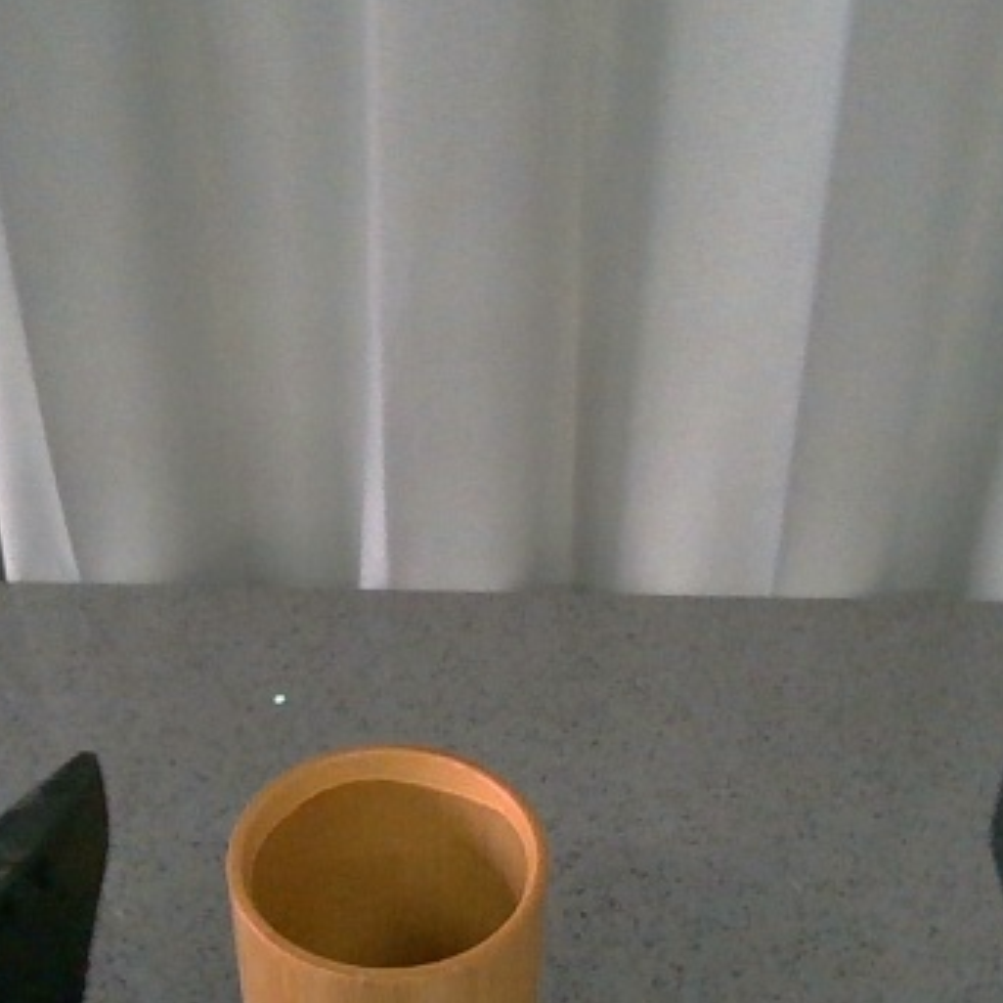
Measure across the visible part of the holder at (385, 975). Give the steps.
True size ≈ 7.5 cm
Edges: (241, 979), (538, 979)
Size in the image = 538 - 241 = 297 px
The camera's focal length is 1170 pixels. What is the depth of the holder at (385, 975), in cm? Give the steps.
Depth = focal length · true size / size in the image = 1170 · 7.5 / 297 = 29.5 cm
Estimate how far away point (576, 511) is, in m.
0.66
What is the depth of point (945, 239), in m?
0.56
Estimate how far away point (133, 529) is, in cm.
65.3
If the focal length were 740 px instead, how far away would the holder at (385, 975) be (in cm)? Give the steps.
Depth = focal length · true size / size in the image = 740 · 7.5 / 297 = 18.7 cm
